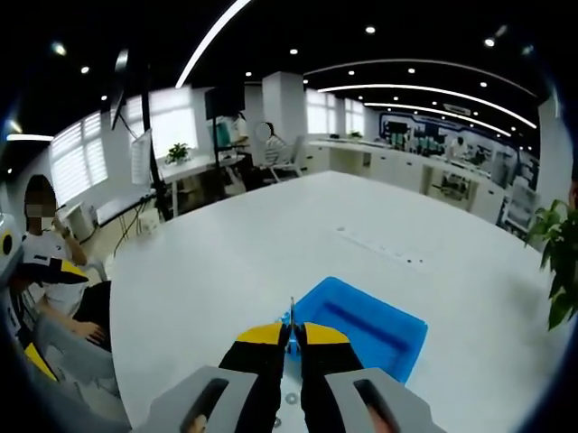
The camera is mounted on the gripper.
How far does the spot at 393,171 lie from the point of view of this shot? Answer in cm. approximately 214.9cm
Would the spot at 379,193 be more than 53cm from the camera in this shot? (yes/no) yes
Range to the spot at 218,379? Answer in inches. approximately 1.8in
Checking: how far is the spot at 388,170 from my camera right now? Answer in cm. approximately 220.1cm
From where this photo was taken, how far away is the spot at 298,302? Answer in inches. approximately 9.5in
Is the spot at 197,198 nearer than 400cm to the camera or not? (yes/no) yes
